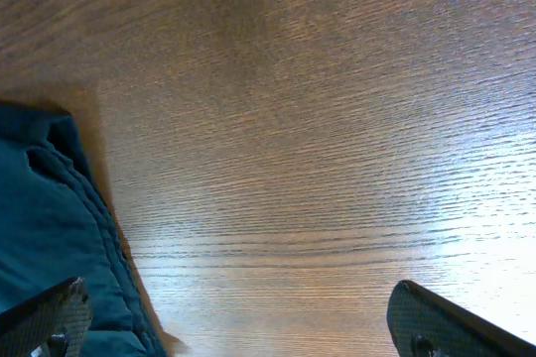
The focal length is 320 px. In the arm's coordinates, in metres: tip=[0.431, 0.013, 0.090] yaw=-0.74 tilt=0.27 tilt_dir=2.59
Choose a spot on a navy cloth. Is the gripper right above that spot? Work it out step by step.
Navy cloth: at (20, 228)
Where the gripper would land: (286, 161)
Offset right in the image ≈ -0.211 m
Offset up in the image ≈ -0.083 m
Image right, in the arm's axes = (cos(yaw), sin(yaw)) = (cos(-0.74), sin(-0.74)) = (0.738, -0.674)
Image up, in the arm's axes = (-sin(yaw), cos(yaw)) = (0.674, 0.738)
Move = offset right * image right + offset up * image up = -0.211 * (0.738, -0.674) + (-0.083) * (0.674, 0.738) = (-0.212, 0.081) m
Target = tip + move = (0.431, 0.013) + (-0.212, 0.081) = (0.219, 0.094) m
Length of the move = sqrt((-0.212)^2 + 0.081^2) = 0.227 m
Lined up (within 0.02 m)? 0.227 >= 0.02, so no
